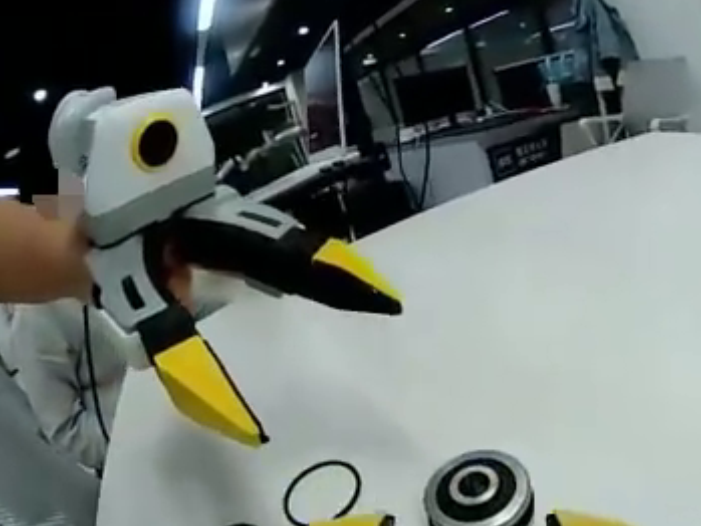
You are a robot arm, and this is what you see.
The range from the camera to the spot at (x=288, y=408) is 27.3 centimeters.
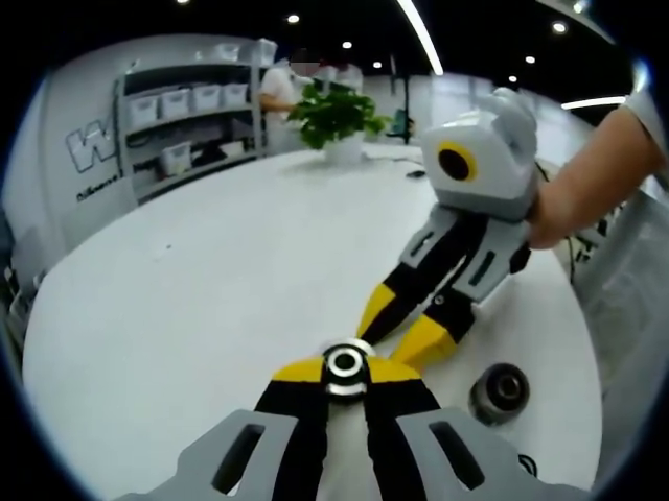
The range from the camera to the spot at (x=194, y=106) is 131.2 centimeters.
